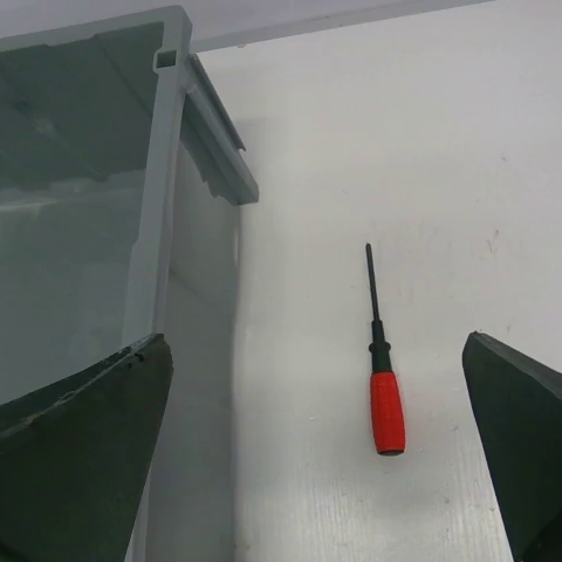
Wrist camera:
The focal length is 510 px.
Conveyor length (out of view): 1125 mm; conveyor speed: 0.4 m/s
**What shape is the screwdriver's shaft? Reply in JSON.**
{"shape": "long, thin and straight"}

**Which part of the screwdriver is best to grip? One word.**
Handle

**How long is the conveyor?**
1125 mm

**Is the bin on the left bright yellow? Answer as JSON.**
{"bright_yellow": false, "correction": "the bin is grey"}

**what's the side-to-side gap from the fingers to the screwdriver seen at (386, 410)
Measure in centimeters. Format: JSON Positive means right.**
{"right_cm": 4.6}

